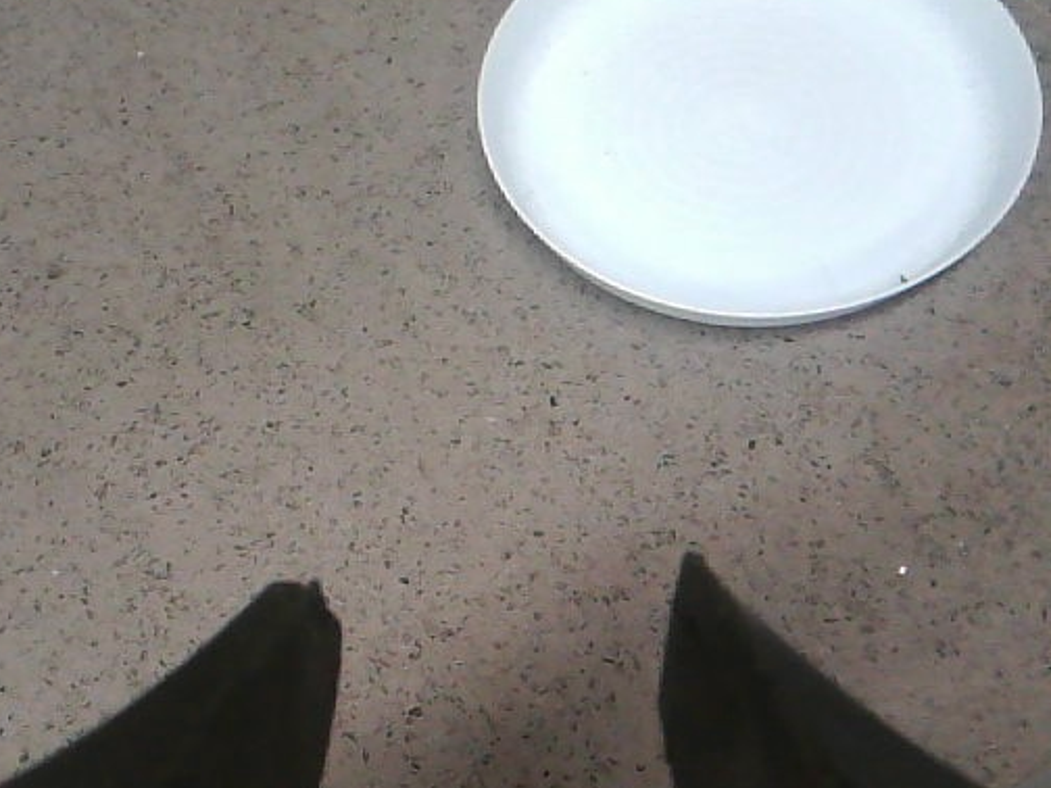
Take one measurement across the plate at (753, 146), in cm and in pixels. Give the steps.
Actual span ≈ 17.7 cm
Edge pixels: (484, 146), (1037, 146)
Apparent span = 1037 - 484 = 553 px
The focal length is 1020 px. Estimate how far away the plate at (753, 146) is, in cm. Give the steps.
Depth = focal length * actual span / apparent span = 1020 * 17.7 / 553 = 32.6 cm
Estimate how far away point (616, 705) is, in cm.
27.8
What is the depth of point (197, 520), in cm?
31.3
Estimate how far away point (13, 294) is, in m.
0.358
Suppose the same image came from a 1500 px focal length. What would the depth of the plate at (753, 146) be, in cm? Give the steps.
Depth = focal length * actual span / apparent span = 1500 * 17.7 / 553 = 48.0 cm
